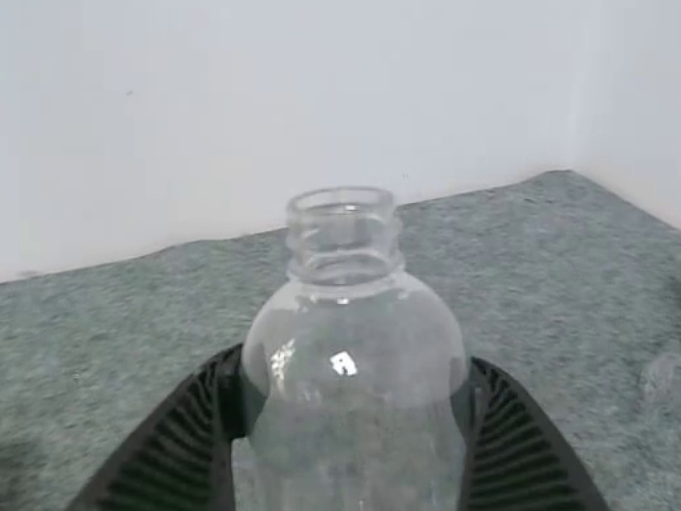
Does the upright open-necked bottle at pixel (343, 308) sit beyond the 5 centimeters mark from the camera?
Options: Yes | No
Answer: Yes
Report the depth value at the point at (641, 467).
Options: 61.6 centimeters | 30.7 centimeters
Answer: 30.7 centimeters
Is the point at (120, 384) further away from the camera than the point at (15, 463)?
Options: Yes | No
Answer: Yes
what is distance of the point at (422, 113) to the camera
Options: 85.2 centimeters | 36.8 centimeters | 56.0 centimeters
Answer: 56.0 centimeters
